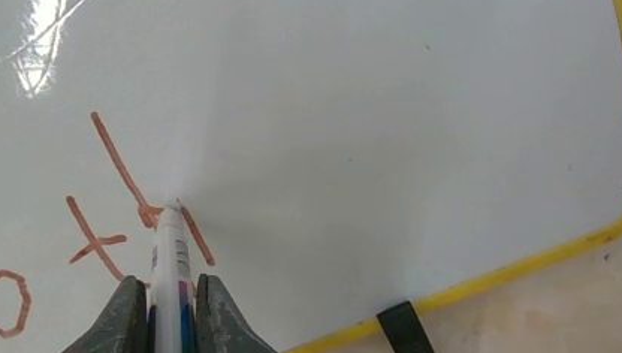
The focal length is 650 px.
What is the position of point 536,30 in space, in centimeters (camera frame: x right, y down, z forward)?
(6.7, -4.4, 21.3)

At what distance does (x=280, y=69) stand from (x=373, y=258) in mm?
75

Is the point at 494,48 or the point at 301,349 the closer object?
the point at 494,48

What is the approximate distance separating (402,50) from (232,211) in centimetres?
7.5

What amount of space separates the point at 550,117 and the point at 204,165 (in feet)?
0.37

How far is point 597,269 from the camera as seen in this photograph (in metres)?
0.27

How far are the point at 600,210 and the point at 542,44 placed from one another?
0.06 meters

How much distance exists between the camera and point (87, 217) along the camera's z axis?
21.2 centimetres

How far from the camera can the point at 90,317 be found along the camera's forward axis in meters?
0.23

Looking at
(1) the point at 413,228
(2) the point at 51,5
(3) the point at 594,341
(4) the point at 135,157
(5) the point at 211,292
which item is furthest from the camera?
(3) the point at 594,341

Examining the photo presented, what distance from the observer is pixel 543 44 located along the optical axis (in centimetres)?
21.5

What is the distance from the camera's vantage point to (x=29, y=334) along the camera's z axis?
0.22m

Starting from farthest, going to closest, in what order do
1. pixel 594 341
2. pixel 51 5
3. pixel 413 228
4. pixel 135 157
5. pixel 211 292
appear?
pixel 594 341
pixel 413 228
pixel 135 157
pixel 51 5
pixel 211 292

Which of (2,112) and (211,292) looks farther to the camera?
(2,112)

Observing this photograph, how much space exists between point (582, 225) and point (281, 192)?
0.10 metres

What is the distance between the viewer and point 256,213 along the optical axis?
0.725ft

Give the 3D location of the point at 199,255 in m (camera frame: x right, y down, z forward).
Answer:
(-0.039, 0.028, 0.224)

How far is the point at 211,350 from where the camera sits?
0.322 ft

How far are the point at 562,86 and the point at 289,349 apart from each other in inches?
5.05

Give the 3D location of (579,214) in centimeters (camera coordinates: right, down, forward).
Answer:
(8.9, 1.3, 23.8)

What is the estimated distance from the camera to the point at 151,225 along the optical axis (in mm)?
218

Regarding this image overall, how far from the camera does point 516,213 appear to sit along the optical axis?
0.23 meters

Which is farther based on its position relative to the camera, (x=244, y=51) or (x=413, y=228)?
(x=413, y=228)
